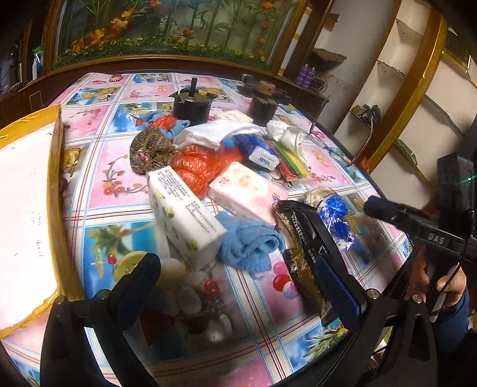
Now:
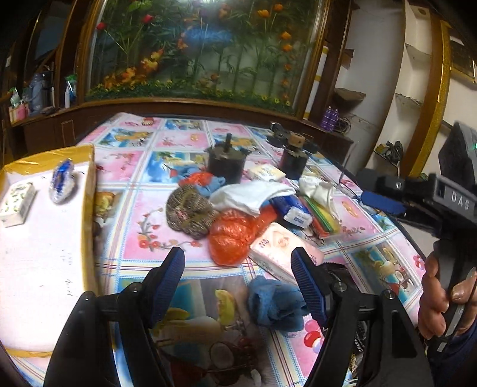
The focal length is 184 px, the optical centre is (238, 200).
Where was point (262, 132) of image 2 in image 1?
[232, 82]
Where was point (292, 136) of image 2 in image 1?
[262, 83]
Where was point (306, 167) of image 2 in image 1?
[276, 115]
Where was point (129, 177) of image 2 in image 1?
[95, 131]
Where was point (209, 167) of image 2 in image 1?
[174, 112]
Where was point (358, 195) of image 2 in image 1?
[329, 146]
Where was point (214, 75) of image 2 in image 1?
[187, 30]
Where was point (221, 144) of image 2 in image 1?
[186, 89]
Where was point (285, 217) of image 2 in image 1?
[250, 157]
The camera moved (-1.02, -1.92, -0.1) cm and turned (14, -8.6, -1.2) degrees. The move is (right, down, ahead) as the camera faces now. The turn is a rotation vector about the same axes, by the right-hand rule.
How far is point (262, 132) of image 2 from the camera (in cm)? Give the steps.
In image 1: (232, 82)
Lens distortion: too large to triangulate
Estimated depth ≈ 65.9 cm
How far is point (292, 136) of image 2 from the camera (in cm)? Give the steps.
In image 1: (262, 83)
Lens distortion: too large to triangulate
Estimated depth ≈ 35.3 cm
